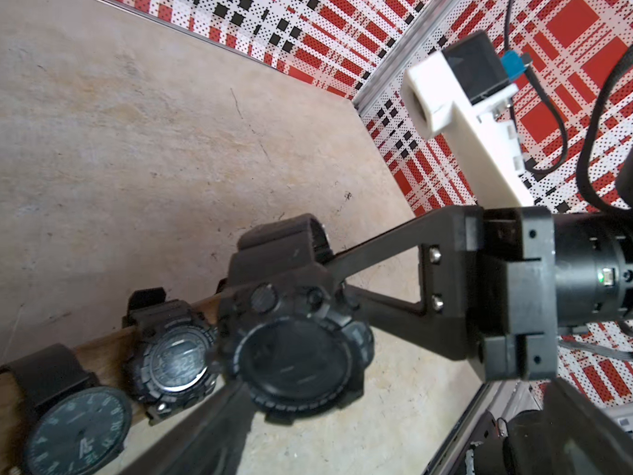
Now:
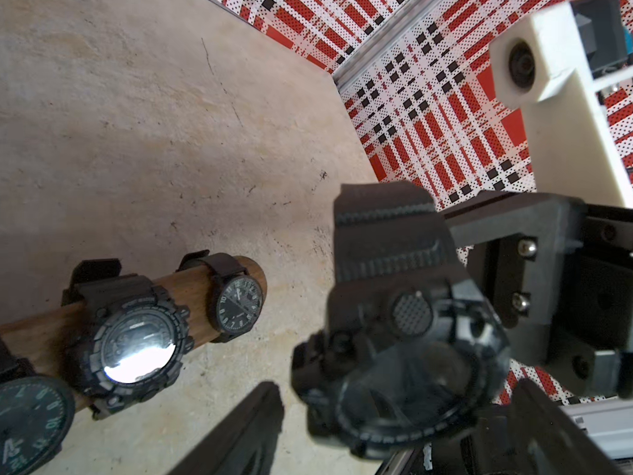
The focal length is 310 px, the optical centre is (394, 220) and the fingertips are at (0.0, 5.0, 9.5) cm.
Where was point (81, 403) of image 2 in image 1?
[138, 409]
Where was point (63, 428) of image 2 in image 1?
[124, 431]
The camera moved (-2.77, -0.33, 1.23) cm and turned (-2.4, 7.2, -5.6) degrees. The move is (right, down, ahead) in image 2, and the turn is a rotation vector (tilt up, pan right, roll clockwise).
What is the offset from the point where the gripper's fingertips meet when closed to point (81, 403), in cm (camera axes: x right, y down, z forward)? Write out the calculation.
Match in image 1: (138, 409)
Lens distortion: small
With the camera's turn undone = (138, 409) rotated by (2.4, -7.2, 5.6) degrees = (53, 384)
Disparity in x = 53 - 81 = -28 px
Pixels from centre = 53 - 394 = -341 px
Depth = (focal length * move right - pixels from centre * move ahead) / disparity = (310 * (-2.77) - (-341) * 1.23) / (-28) = (-858.7 - (-419.43)) / (-28) = -439.27 / (-28) = 15.7 cm
Right of the camera ≈ -15.9 cm
Down from the camera ≈ 8.7 cm
From the fingertips = (right, down, depth) - fingertips = (-15.9, 8.7, 15.7) - (0.0, 5.0, 9.5) = (-15.9, 3.7, 6.2) cm
Would the fingertips close on that exact spot? no
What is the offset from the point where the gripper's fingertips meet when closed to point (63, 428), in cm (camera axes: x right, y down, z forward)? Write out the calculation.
Match in image 1: (124, 431)
Lens distortion: small
With the camera's turn undone = (124, 431) rotated by (2.4, -7.2, 5.6) degrees = (34, 407)
Disparity in x = 34 - 63 = -29 px
Pixels from centre = 34 - 394 = -360 px
Depth = (focal length * move right - pixels from centre * move ahead) / disparity = (310 * (-2.77) - (-360) * 1.23) / (-29) = (-858.7 - (-442.8)) / (-29) = -415.9 / (-29) = 14.3 cm
Right of the camera ≈ -15.3 cm
Down from the camera ≈ 9.0 cm
From the fingertips = (right, down, depth) - fingertips = (-15.3, 9.0, 14.3) - (0.0, 5.0, 9.5) = (-15.3, 4.0, 4.8) cm
Would the fingertips close on that exact spot? no
